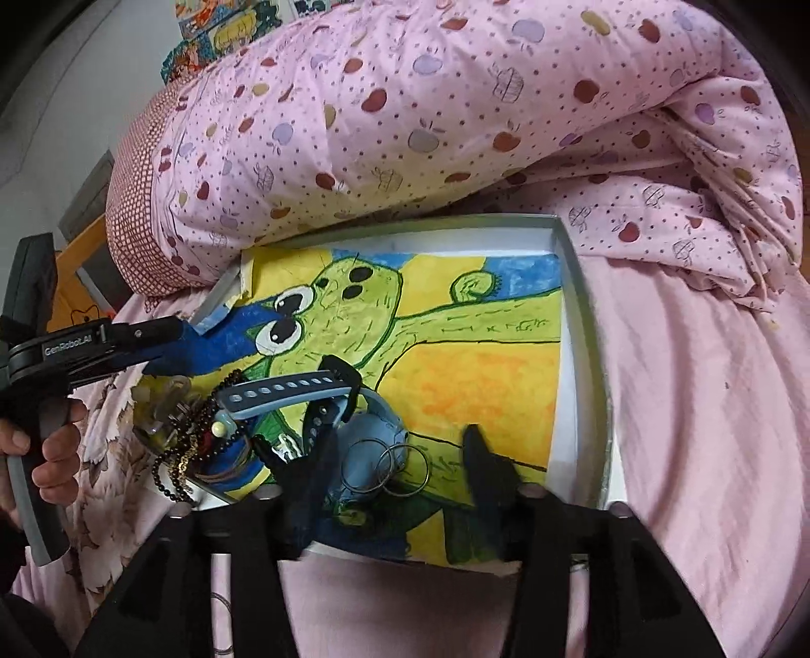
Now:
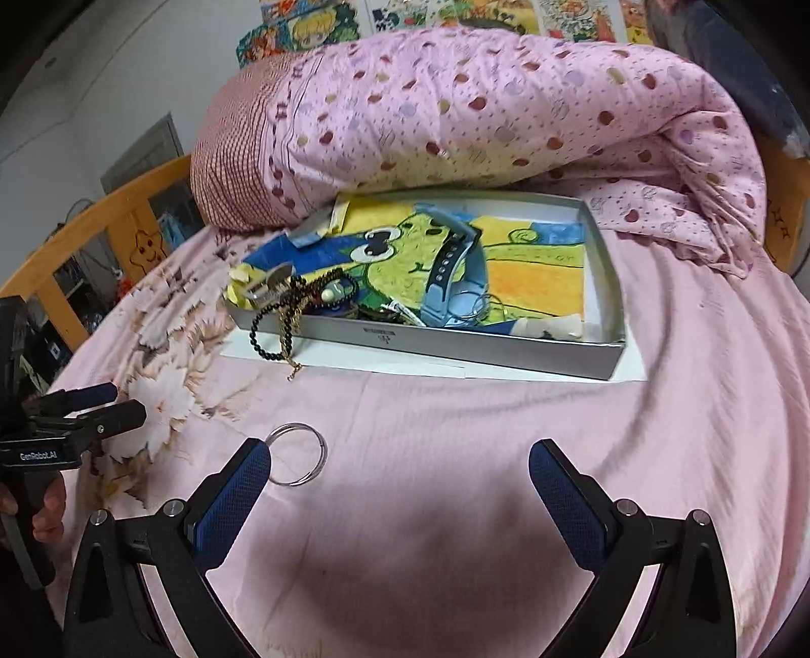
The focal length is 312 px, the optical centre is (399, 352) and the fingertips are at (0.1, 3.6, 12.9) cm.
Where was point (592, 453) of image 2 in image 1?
out of view
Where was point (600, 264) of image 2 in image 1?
[583, 334]
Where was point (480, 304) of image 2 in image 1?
[385, 464]
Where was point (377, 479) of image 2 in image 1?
out of view
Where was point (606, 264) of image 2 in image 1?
[590, 338]
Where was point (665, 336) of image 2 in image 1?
[671, 479]
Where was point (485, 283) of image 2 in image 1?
[399, 414]
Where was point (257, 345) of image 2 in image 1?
[166, 490]
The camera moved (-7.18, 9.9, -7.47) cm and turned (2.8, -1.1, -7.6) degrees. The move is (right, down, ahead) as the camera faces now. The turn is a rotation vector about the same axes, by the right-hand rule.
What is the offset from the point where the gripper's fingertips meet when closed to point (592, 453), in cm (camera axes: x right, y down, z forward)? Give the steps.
In image 1: out of view, so can't triangulate
Depth ≈ 14.1 cm
Right of the camera ≈ 10.6 cm
Down from the camera ≈ 5.5 cm
From the fingertips = (right, down, depth) - fingertips = (10.6, 5.5, 14.1) - (0.1, 3.6, 12.9) = (10.5, 1.9, 1.2) cm
Between the fingers? no
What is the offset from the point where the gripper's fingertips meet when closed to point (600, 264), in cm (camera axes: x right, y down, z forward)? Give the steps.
In image 1: (583, 334)
Lens distortion: too large to triangulate
Depth ≈ 23.1 cm
Right of the camera ≈ 18.2 cm
Down from the camera ≈ -8.0 cm
From the fingertips = (right, down, depth) - fingertips = (18.2, -8.0, 23.1) - (0.1, 3.6, 12.9) = (18.1, -11.6, 10.2) cm
Between the fingers? no
